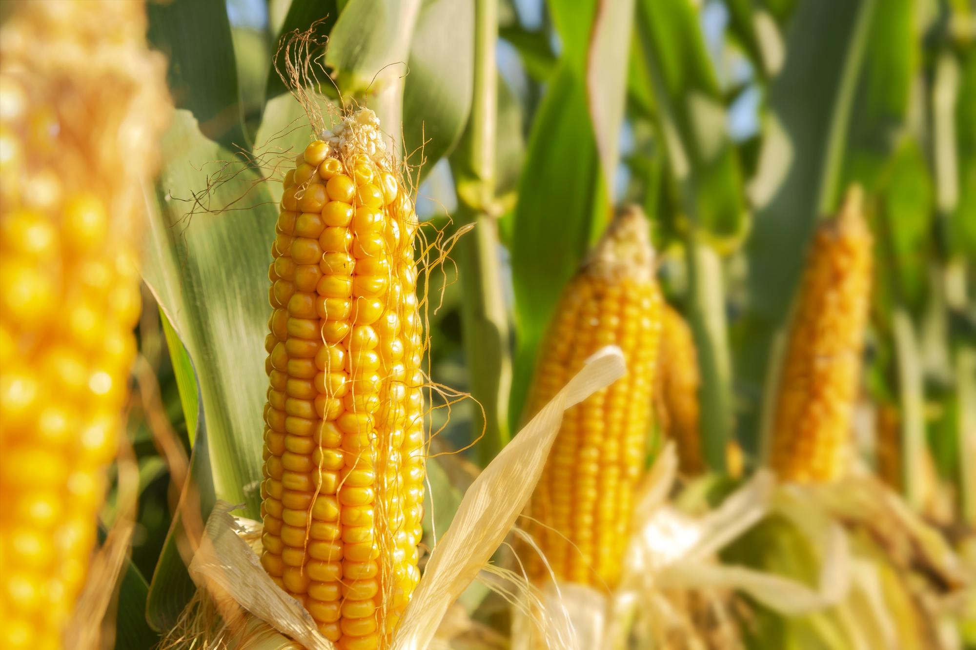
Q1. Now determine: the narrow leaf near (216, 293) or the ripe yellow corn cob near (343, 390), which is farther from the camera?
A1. narrow leaf

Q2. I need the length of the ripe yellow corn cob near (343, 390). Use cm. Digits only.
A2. 16.3

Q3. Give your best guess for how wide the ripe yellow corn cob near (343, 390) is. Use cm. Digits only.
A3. 4.7

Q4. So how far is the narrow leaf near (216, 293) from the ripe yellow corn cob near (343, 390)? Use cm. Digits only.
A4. 8.4

